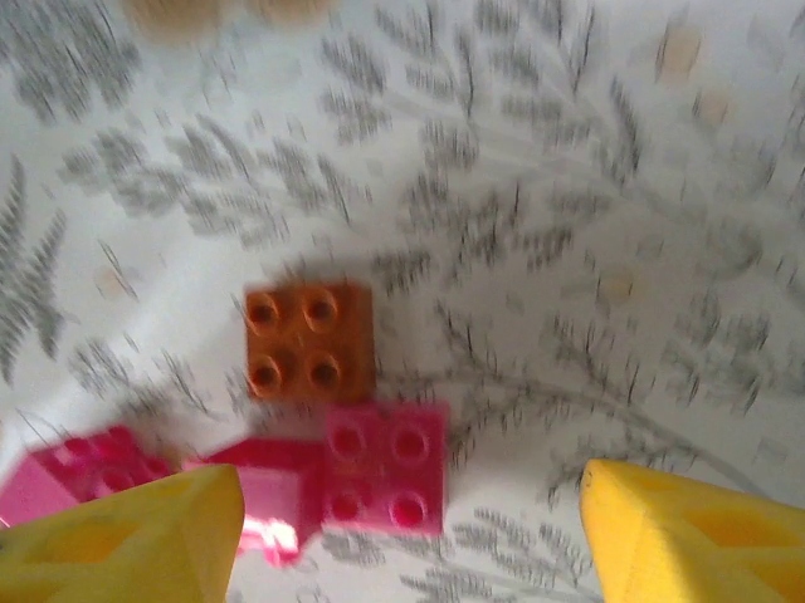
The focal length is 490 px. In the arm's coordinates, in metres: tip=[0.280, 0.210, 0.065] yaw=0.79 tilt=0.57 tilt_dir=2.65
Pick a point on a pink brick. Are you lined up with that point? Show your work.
Pink brick: pixel (384, 467)
Going straight down, the gripper lands at: (431, 457)
Gap right in the picture ~ -0.011 m
Gap up in the picture ~ -0.003 m
Picture right, in the arm's axes = (cos(yaw), sin(yaw)) = (cos(0.79), sin(0.79)) = (0.704, 0.710)
Picture up, in the arm's axes = (-sin(yaw), cos(yaw)) = (-0.710, 0.704)
Move = gap right * picture right + gap up * picture up = -0.011 * (0.704, 0.710) + (-0.003) * (-0.710, 0.704) = (-0.006, -0.010) m
Goal = tip + move = (0.280, 0.210) + (-0.006, -0.010) = (0.274, 0.200) m
Length of the move = sqrt((-0.006)**2 + (-0.010)**2) = 0.012 m
Lined up (within 0.02 m)? 0.012 < 0.02, so yes
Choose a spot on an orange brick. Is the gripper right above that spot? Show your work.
Orange brick: pixel (310, 342)
Going straight down, the gripper lands at: (431, 457)
Gap right in the picture ~ -0.031 m
Gap up in the picture ~ 0.028 m
Picture right, in the arm's axes = (cos(yaw), sin(yaw)) = (cos(0.79), sin(0.79)) = (0.704, 0.710)
Picture up, in the arm's axes = (-sin(yaw), cos(yaw)) = (-0.710, 0.704)
Move = gap right * picture right + gap up * picture up = -0.031 * (0.704, 0.710) + 0.028 * (-0.710, 0.704) = (-0.042, -0.002) m
Goal = tip + move = (0.280, 0.210) + (-0.042, -0.002) = (0.238, 0.208) m
Length of the move = sqrt((-0.042)**2 + (-0.002)**2) = 0.042 m
Lined up (within 0.02 m)? 0.042 >= 0.02, so no
